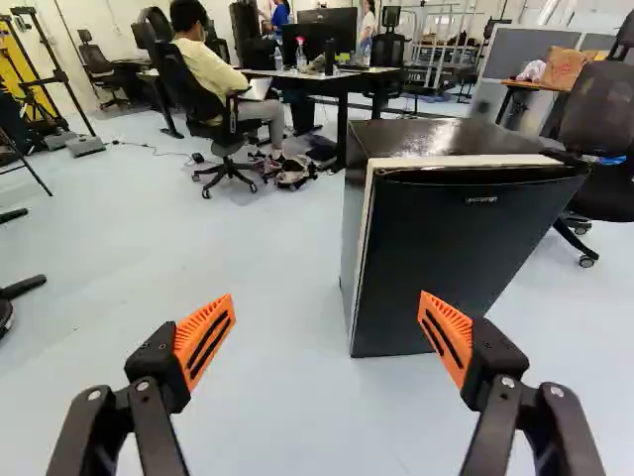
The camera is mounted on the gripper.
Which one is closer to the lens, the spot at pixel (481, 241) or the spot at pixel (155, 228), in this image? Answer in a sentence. The spot at pixel (481, 241) is the nearer one.
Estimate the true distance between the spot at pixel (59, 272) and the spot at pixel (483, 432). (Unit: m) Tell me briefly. approx 2.06m
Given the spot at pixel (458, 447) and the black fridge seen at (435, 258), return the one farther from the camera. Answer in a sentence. The spot at pixel (458, 447) sits farther back.
